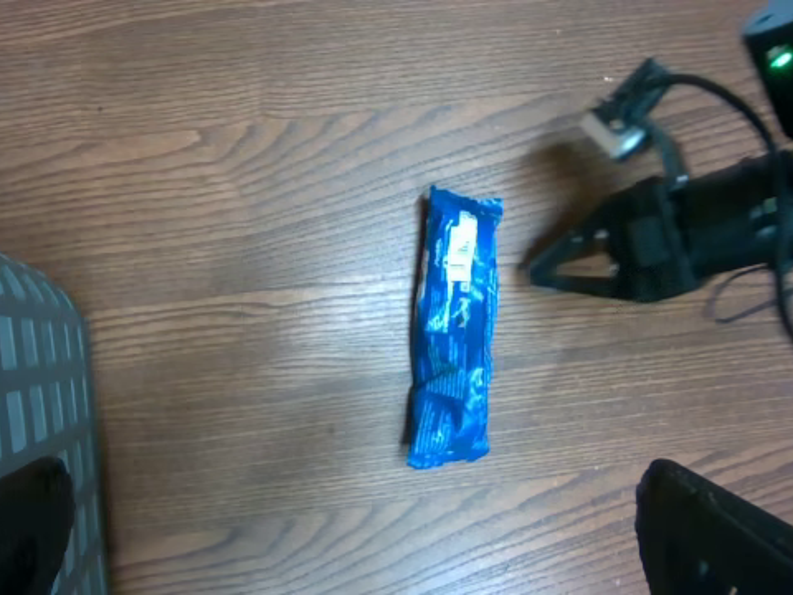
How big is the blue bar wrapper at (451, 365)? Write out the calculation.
Physical size: about 18.3 cm
Edges: (445, 462), (463, 198)
Apparent size = sqrt((463 - 445)^2 + (462 - 198)^2) = 265 px
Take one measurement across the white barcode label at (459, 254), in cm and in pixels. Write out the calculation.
Physical size: about 4.9 cm
Edges: (455, 281), (466, 212)
Apparent size = sqrt((466 - 455)^2 + (281 - 212)^2) = 70 px
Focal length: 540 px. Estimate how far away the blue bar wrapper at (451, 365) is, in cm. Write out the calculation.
Distance = focal length * physical size / apparent size = 540 * 18.3 / 265 = 37.3 cm
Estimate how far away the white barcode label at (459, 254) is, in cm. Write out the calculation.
Distance = focal length * physical size / apparent size = 540 * 4.9 / 70 = 37.8 cm
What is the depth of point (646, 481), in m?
0.092
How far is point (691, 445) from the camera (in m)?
0.399
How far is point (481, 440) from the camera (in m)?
0.370
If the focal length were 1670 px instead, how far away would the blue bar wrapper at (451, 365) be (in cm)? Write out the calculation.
Distance = focal length * physical size / apparent size = 1670 * 18.3 / 265 = 115.3 cm
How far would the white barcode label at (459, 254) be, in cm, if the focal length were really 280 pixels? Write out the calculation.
Distance = focal length * physical size / apparent size = 280 * 4.9 / 70 = 19.6 cm
